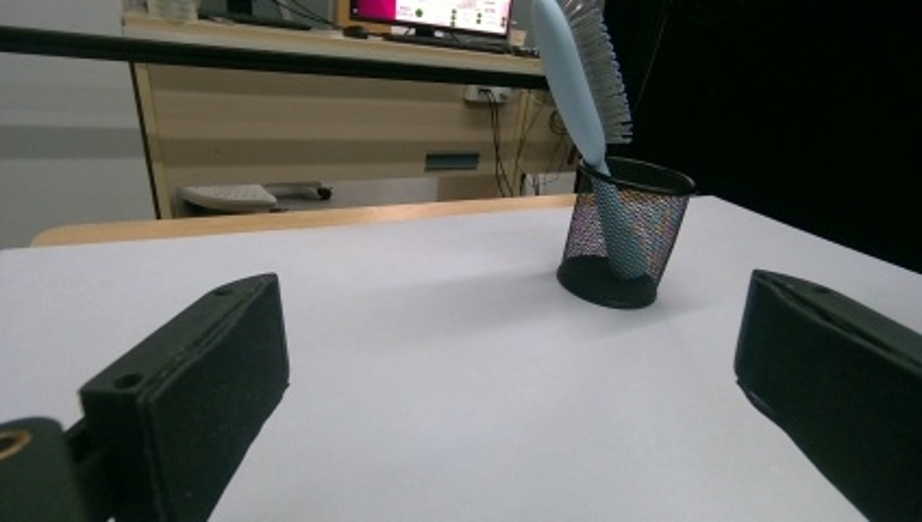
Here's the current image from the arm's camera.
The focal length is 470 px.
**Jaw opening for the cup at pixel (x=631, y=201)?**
Best guess: 0.076 m.

